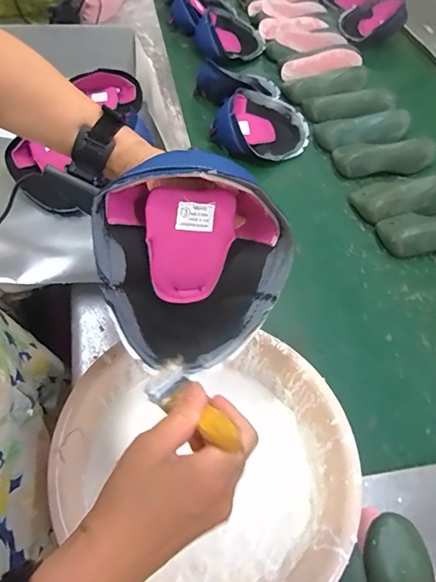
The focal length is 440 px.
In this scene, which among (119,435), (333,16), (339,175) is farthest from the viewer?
(333,16)

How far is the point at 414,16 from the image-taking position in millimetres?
1499

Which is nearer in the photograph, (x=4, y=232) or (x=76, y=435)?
(x=76, y=435)

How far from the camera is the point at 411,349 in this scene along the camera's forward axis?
0.740 meters

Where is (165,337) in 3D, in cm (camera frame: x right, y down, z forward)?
(-5.4, 4.5, 43.9)

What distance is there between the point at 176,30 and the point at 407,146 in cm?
86.2

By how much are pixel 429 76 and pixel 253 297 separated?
1256mm

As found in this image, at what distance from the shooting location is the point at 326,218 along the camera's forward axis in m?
0.913

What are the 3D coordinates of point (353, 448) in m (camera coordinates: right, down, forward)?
(0.140, 0.163, 0.479)

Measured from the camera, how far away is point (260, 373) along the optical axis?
0.579 m

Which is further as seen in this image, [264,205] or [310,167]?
[310,167]

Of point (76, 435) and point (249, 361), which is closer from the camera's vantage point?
point (76, 435)

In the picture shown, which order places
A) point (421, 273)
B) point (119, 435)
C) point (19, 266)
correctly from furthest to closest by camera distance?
point (421, 273)
point (19, 266)
point (119, 435)

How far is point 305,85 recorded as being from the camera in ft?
3.708

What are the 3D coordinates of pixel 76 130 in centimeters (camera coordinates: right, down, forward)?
(-13.6, -15.5, 40.2)

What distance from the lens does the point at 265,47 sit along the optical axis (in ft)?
4.164

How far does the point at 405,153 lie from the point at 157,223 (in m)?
0.788

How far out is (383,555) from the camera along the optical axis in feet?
1.648

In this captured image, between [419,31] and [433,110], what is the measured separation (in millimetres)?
436

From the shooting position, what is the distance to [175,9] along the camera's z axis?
4.365 feet

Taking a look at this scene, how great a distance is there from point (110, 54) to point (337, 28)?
0.774 meters

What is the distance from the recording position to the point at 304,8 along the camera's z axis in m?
1.389

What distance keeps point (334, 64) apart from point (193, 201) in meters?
1.057
